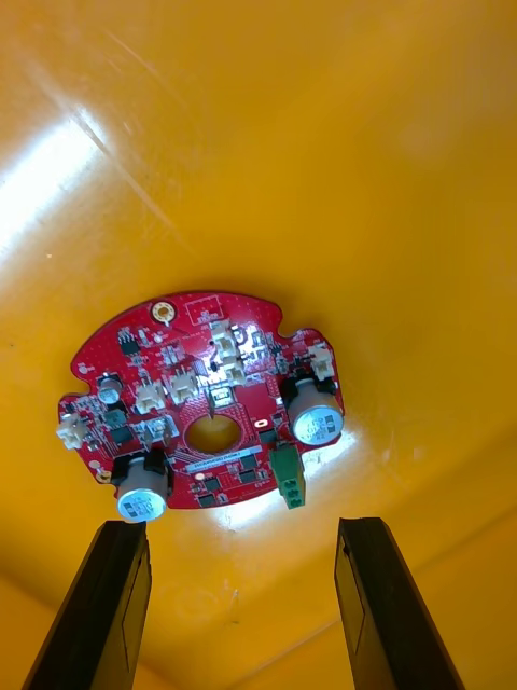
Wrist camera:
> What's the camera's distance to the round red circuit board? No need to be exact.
Approximately 139 millimeters
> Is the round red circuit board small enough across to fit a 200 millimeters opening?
Yes
